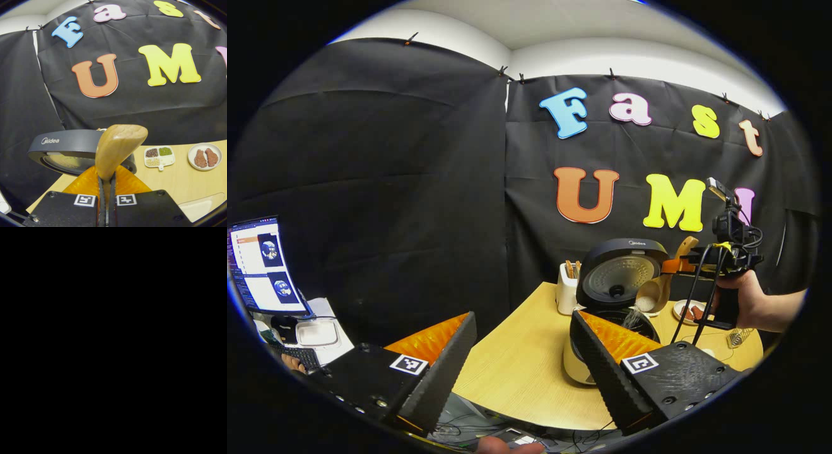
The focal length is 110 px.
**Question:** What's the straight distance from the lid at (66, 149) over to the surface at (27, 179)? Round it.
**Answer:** 49 inches

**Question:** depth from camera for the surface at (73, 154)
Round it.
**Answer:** 4 inches

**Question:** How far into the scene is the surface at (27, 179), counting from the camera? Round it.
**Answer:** 27 inches

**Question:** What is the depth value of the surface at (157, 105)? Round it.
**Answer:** 26 inches

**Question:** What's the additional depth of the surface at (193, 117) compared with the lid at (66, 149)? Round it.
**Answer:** 20 inches

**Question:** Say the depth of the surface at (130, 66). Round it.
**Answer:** 25 inches

